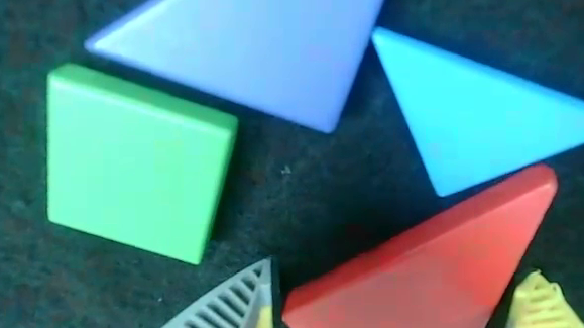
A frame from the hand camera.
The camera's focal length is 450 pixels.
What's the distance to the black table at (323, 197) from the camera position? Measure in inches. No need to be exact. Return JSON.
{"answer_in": 4}
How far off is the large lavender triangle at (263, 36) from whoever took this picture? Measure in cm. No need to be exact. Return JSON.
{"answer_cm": 8}
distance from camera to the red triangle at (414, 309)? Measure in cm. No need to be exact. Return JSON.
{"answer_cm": 11}
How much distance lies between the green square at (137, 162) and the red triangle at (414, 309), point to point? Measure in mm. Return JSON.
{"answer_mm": 71}
